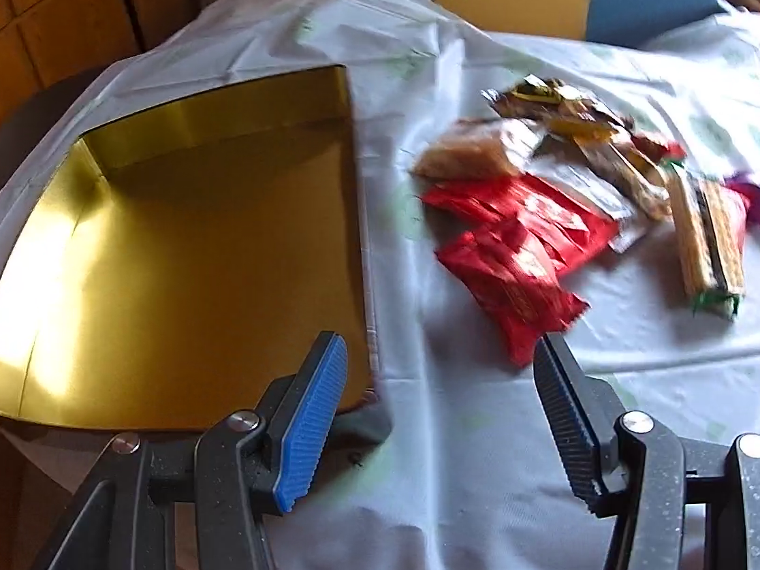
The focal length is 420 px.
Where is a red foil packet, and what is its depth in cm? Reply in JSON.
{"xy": [500, 261], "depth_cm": 21.5}
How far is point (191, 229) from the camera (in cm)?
26.5
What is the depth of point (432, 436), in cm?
17.8
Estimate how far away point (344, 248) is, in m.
0.252
